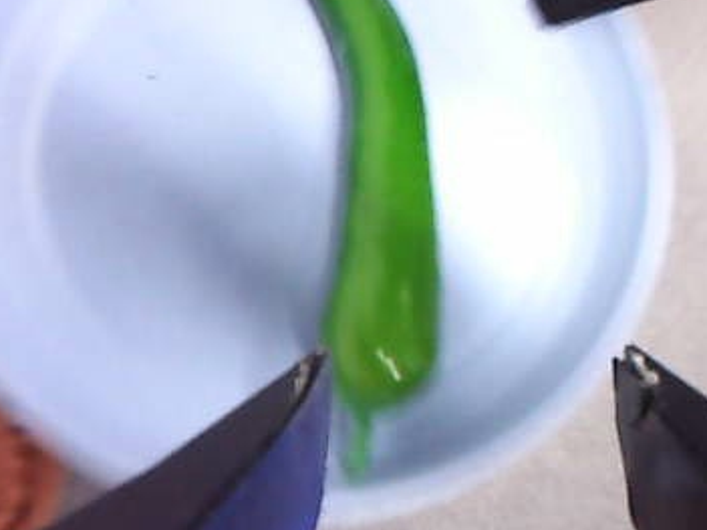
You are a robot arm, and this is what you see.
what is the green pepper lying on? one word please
plate
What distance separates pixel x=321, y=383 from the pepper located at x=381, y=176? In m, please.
0.149m
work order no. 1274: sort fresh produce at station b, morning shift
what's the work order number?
no. 1274
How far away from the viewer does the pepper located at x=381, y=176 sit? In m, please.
0.266m
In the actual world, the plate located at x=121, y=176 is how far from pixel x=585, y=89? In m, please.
0.170m
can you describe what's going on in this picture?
a long green pepper is lying on a round white plate, which sits on a light beige surface. dark gripper fingers reach in from the edges, and something reddish-brown peeks in at the bottom left corner. the picture is a bit blurry.
